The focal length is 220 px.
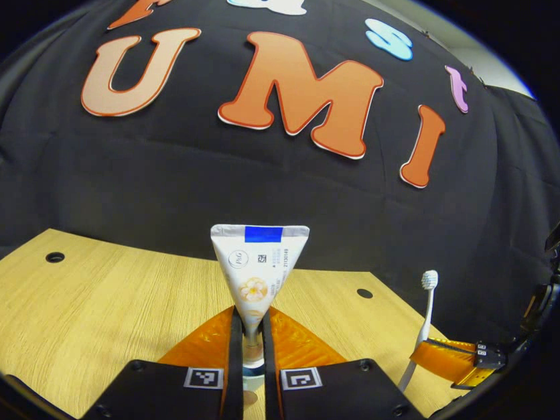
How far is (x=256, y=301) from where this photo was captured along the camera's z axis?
10.8 cm

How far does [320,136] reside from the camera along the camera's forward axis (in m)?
0.509

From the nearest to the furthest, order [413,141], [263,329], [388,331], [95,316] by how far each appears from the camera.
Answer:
[263,329], [95,316], [388,331], [413,141]

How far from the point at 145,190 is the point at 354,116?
0.585 m

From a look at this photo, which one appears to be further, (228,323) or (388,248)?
(388,248)

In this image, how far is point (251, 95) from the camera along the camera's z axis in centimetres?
43.7

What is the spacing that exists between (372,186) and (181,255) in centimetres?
58.8

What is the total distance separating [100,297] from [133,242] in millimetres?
239

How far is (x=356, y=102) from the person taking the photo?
1.635 feet

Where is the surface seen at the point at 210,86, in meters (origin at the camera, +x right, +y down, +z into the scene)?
(-0.148, -0.332, 0.406)

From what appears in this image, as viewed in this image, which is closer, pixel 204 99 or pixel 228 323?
pixel 228 323

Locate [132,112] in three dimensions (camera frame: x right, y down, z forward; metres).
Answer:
(-0.339, -0.279, 0.373)

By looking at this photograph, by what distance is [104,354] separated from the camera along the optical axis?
0.160 m

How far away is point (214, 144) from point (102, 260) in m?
0.431

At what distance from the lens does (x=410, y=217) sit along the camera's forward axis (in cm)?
66.8

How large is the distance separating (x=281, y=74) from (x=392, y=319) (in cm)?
76.1

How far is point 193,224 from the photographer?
0.509m

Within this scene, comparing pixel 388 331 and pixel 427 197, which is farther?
pixel 427 197

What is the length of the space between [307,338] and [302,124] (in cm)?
50.6

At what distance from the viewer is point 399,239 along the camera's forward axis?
68.9cm

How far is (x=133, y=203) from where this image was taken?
0.450m

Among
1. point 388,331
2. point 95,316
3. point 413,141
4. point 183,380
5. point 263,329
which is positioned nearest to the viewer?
point 183,380

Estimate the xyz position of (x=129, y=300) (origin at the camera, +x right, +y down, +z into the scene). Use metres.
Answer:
(-0.287, 0.197, 0.304)
